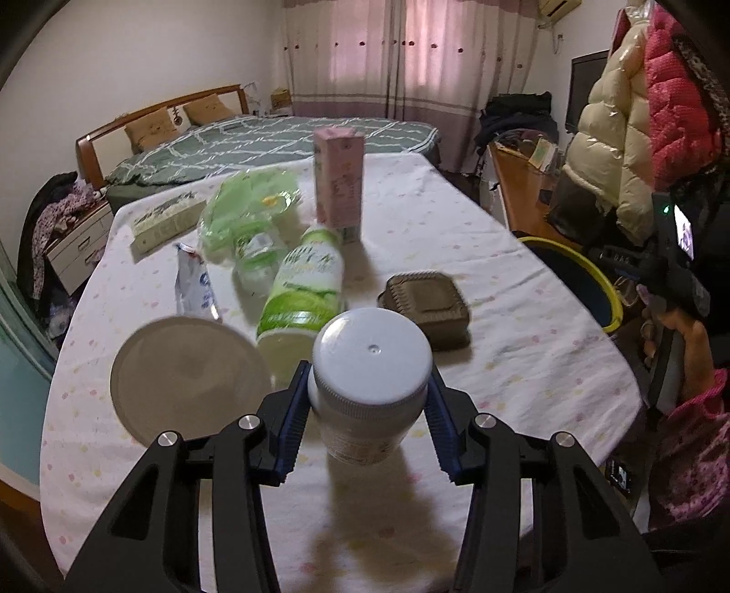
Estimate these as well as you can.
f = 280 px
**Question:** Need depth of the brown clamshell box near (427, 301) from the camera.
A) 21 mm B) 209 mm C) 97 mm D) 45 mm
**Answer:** B

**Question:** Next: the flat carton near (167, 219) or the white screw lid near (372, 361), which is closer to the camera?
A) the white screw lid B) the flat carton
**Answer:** A

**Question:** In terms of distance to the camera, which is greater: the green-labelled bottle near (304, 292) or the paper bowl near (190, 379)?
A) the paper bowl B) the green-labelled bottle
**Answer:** B

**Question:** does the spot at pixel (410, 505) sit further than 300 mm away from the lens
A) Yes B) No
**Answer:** B

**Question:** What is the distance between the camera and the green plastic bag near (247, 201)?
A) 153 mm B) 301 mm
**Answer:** B

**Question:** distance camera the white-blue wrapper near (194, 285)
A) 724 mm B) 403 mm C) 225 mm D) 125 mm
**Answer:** C

